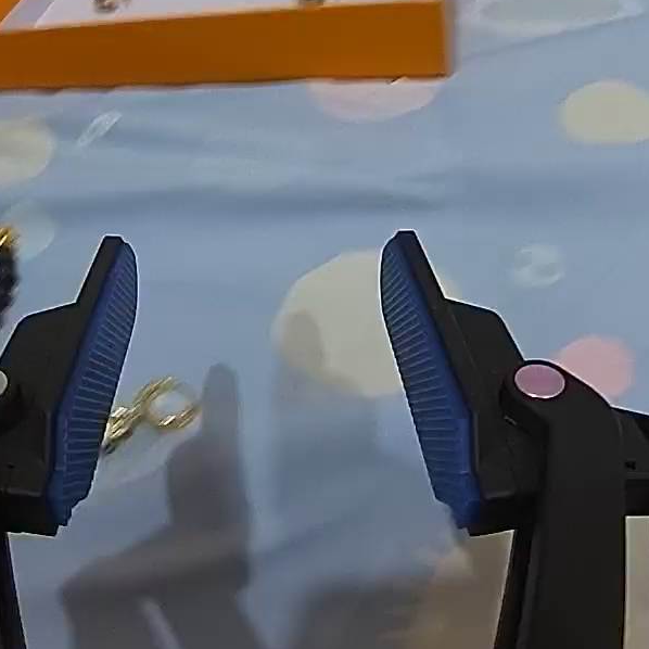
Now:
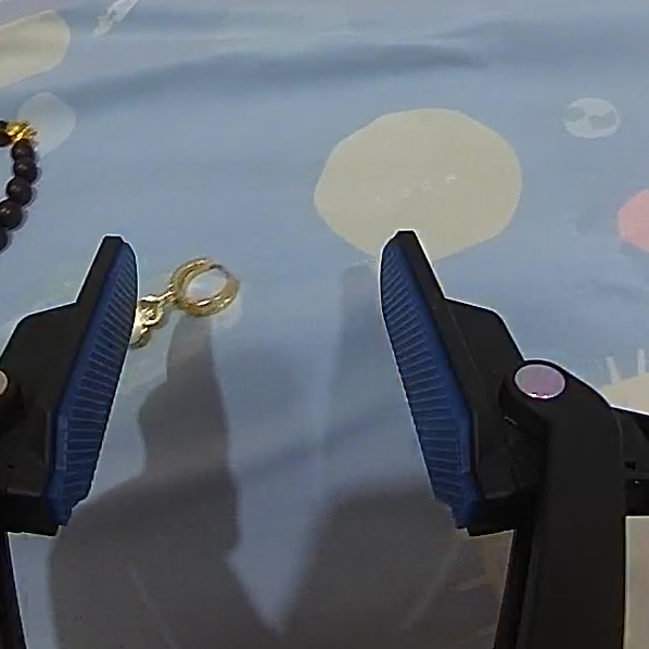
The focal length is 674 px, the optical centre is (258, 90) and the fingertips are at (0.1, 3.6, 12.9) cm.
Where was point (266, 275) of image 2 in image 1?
[227, 397]
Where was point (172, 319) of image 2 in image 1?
[138, 432]
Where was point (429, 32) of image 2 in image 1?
[393, 172]
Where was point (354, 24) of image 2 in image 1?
[322, 160]
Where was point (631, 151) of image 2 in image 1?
[573, 299]
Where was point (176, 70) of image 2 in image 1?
[154, 191]
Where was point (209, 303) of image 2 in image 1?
[173, 421]
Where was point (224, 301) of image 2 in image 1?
[185, 419]
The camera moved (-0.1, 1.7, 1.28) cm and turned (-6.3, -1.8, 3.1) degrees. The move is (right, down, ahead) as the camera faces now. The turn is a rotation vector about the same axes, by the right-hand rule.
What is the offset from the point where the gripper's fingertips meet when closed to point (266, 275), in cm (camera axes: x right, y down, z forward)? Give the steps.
Match in image 1: (227, 397)
Lens distortion: too large to triangulate
Estimated depth ~ 14.7 cm
Right of the camera = (x - centre x) * depth / focal length = (266 - 258) * 14.7 / 674 = 0.2 cm
Down from the camera = (y - centre y) * depth / focal length = (275 - 90) * 14.7 / 674 = 4.0 cm
From the fingertips = (right, down, depth) - fingertips = (0.2, 4.0, 14.7) - (0.1, 3.6, 12.9) = (0.1, 0.4, 1.8) cm
Between the fingers? no
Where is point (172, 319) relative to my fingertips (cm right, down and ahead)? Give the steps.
Match in image 1: (138, 432)
Lens distortion: too large to triangulate
Estimated depth ~ 14.6 cm
Right of the camera ~ -2.0 cm
Down from the camera ~ 5.2 cm
From the fingertips = (right, down, depth) - fingertips = (-2.0, 5.2, 14.6) - (0.1, 3.6, 12.9) = (-2.1, 1.6, 1.7) cm
Between the fingers? no
